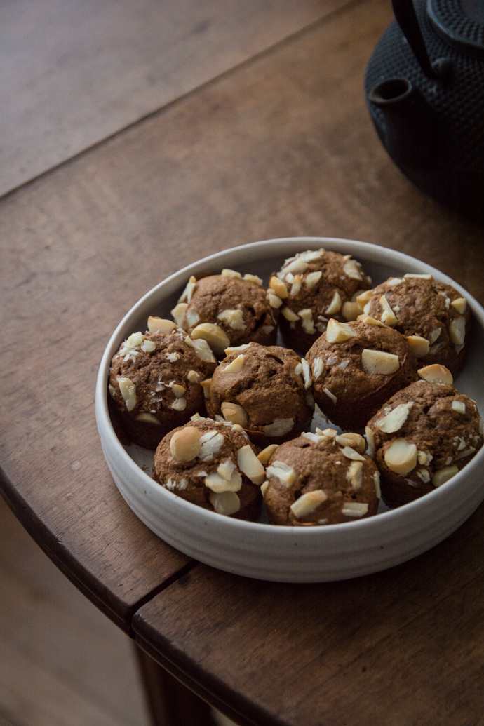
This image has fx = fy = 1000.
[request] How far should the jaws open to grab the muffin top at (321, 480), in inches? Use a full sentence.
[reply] Measured across, the muffin top at (321, 480) comes to 2.0 inches.
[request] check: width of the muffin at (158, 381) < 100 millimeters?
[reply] yep
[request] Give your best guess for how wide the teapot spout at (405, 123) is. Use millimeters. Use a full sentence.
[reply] The true width of the teapot spout at (405, 123) is 31 millimeters.
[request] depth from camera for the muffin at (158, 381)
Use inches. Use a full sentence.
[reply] Seen from the camera, the muffin at (158, 381) lies at a depth of 18.7 inches.
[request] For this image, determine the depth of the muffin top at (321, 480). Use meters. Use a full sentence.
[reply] In camera coordinates, the muffin top at (321, 480) has a depth of 0.429 meters.
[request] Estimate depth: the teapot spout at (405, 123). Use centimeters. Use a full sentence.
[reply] The camera sees the teapot spout at (405, 123) at a depth of 54.0 centimeters.
